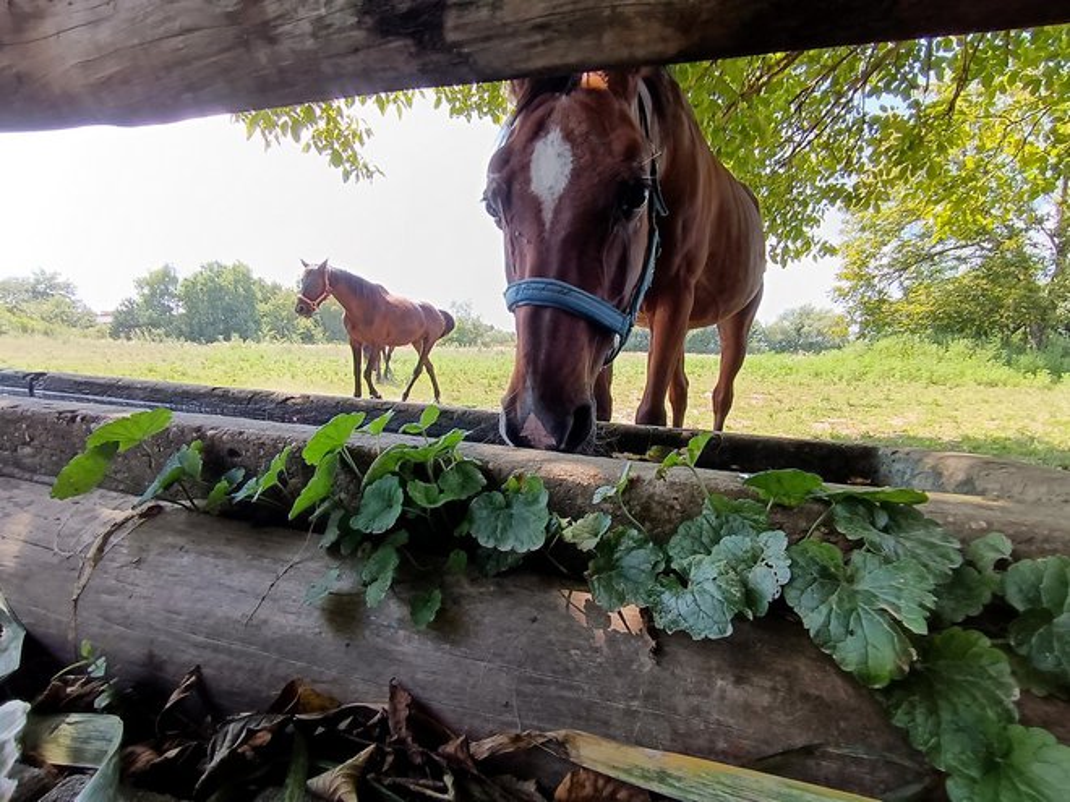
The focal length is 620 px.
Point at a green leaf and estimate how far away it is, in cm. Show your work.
Pixel: (860, 608)
Opposite edges: (788, 550), (913, 653)
Size in pixels = sqrt((913 - 788)**2 + (653 - 550)**2) = 162 px
Physical size ~ 6.0 cm
Depth = focal length * physical size / size in pixels = 620 * 6.0 / 162 = 23.0 cm
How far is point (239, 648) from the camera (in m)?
0.29
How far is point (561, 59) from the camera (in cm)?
26.2
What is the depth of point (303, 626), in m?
0.29
